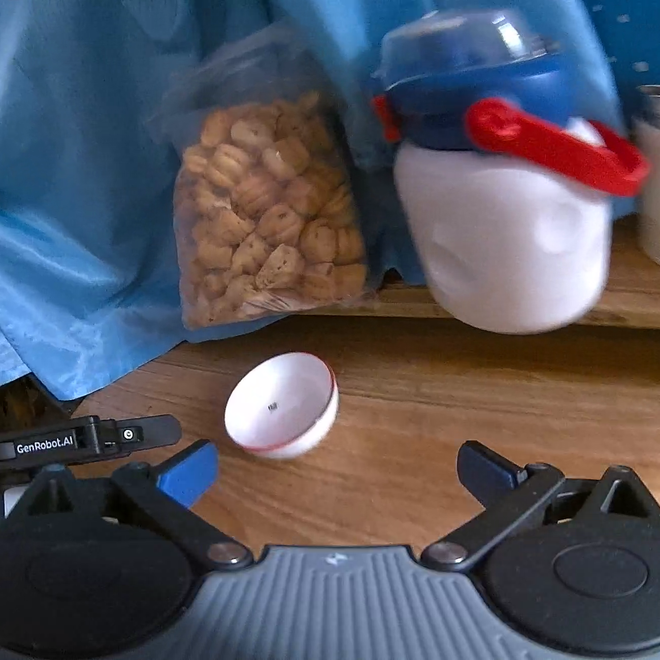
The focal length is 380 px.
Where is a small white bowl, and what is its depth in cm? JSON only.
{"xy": [282, 409], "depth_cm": 29.8}
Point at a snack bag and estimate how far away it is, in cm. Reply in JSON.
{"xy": [266, 214], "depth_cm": 22.0}
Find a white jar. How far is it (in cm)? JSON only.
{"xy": [501, 228], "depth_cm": 14.2}
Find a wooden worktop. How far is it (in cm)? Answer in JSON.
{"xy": [434, 431], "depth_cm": 24.1}
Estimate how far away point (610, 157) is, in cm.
10.1
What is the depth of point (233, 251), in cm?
23.6
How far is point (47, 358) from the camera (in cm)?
39.7
